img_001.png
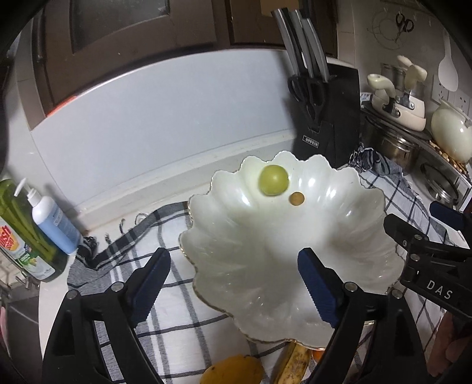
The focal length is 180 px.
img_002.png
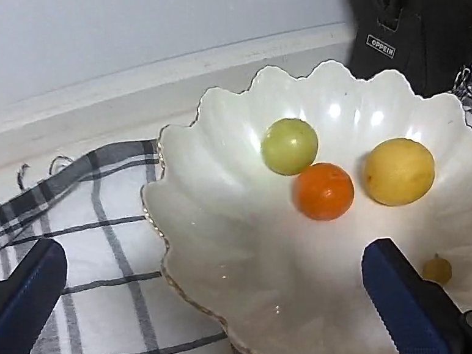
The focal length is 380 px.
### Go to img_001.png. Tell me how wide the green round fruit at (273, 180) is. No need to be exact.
Around 52 millimeters across.

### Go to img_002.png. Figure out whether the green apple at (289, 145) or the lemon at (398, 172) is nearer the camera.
The lemon is closer to the camera.

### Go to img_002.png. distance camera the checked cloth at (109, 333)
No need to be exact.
Around 229 millimeters.

